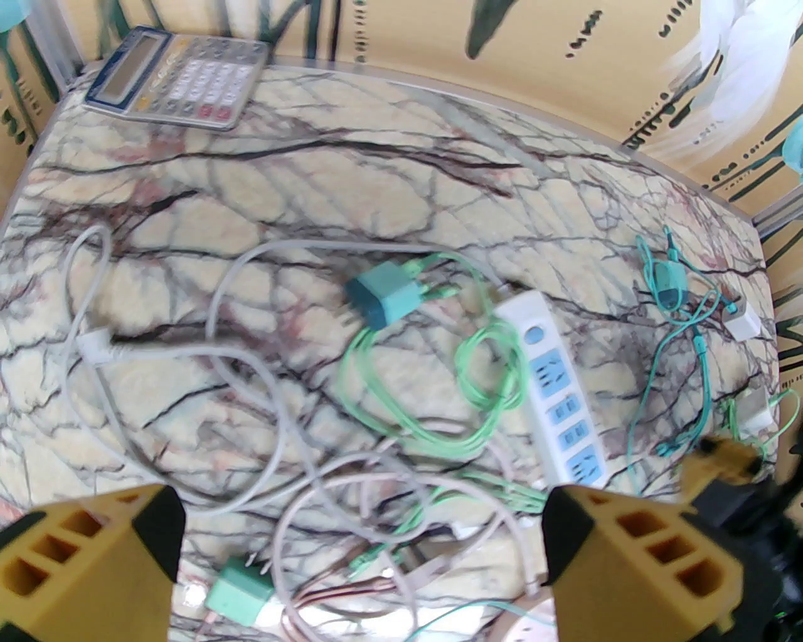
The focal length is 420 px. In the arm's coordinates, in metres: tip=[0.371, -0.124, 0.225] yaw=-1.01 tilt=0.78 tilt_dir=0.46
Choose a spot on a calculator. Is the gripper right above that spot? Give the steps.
Calculator: pixel (178, 78)
Spot straight below the gripper: (315, 458)
Gap right in the picture ≈ -0.158 m
Gap up in the picture ≈ 0.353 m
Picture right, in the arm's axes = (cos(yaw), sin(yaw)) = (cos(-1.01), sin(-1.01)) = (0.532, -0.847)
Picture up, in the arm's axes = (-sin(yaw), cos(yaw)) = (0.847, 0.532)
Move = gap right × picture right + gap up × picture up = -0.158 × (0.532, -0.847) + 0.353 × (0.847, 0.532) = (0.215, 0.322) m
Goal = tip + move = (0.371, -0.124) + (0.215, 0.322) = (0.586, 0.198) m
Length of the move = √(0.215² + 0.322²) = 0.387 m
Lined up (within 0.02 m)? 0.387 ≥ 0.02, so no
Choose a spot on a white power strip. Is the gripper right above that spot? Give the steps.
White power strip: pixel (560, 400)
Spot straight below the gripper: (315, 458)
Gap right in the picture ≈ 0.194 m
Gap up in the picture ≈ 0.036 m
Picture right, in the arm's axes = (cos(yaw), sin(yaw)) = (cos(-1.01), sin(-1.01)) = (0.532, -0.847)
Picture up, in the arm's axes = (-sin(yaw), cos(yaw)) = (0.847, 0.532)
Move = gap right × picture right + gap up × picture up = 0.194 × (0.532, -0.847) + 0.036 × (0.847, 0.532) = (0.134, -0.145) m
Goal = tip + move = (0.371, -0.124) + (0.134, -0.145) = (0.505, -0.269) m
Length of the move = √(0.134² + (-0.145)²) = 0.197 m
Lined up (within 0.02 m)? 0.197 ≥ 0.02, so no
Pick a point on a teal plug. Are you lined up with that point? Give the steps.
Teal plug: pixel (385, 299)
Spot straight below the gripper: (315, 458)
Gap right in the picture ≈ 0.048 m
Gap up in the picture ≈ 0.112 m
Picture right, in the arm's axes = (cos(yaw), sin(yaw)) = (cos(-1.01), sin(-1.01)) = (0.532, -0.847)
Picture up, in the arm's axes = (-sin(yaw), cos(yaw)) = (0.847, 0.532)
Move = gap right × picture right + gap up × picture up = 0.048 × (0.532, -0.847) + 0.112 × (0.847, 0.532) = (0.120, 0.019) m
Goal = tip + move = (0.371, -0.124) + (0.120, 0.019) = (0.491, -0.105) m
Length of the move = √(0.120² + 0.019²) = 0.121 m
Lined up (within 0.02 m)? 0.121 ≥ 0.02, so no
